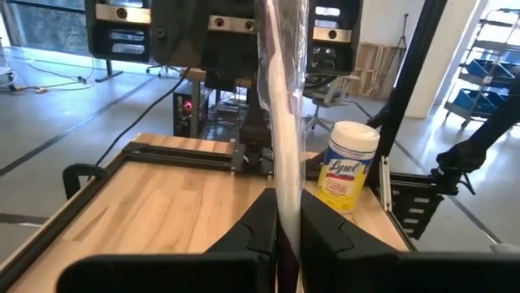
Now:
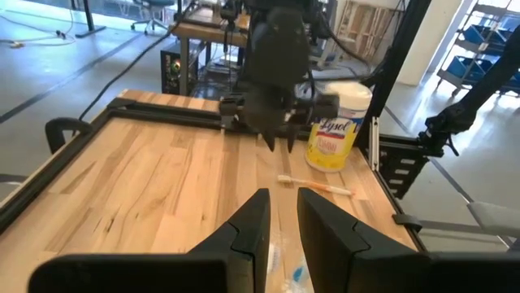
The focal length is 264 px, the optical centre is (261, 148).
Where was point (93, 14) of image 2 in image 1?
[113, 60]
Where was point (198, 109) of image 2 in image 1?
[209, 151]
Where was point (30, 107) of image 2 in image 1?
[49, 147]
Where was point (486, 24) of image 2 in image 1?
[487, 58]
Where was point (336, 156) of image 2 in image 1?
[347, 198]
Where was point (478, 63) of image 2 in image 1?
[485, 95]
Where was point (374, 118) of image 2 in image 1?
[384, 157]
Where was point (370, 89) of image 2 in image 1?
[377, 130]
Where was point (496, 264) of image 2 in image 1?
on the gripper
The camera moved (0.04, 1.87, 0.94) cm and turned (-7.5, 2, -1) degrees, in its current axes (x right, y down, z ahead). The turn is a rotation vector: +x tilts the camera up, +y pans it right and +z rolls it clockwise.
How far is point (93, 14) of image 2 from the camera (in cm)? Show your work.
Same point in image 1: (113, 60)
Lens distortion: small
With the camera's turn undone = (113, 60) rotated by (7.5, -2, 1) degrees = (94, 14)
Shift in x = 94 - 93 = 1 px, too small to triangulate
Depth by eye ≈ 442.0 cm
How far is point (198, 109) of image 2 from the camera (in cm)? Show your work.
Same point in image 1: (209, 151)
Lens distortion: small
With the camera's turn undone = (209, 151) rotated by (7.5, -2, 1) degrees = (199, 115)
Shift in y = 115 - 109 = 6 px, too small to triangulate
Depth by eye ≈ 80.6 cm
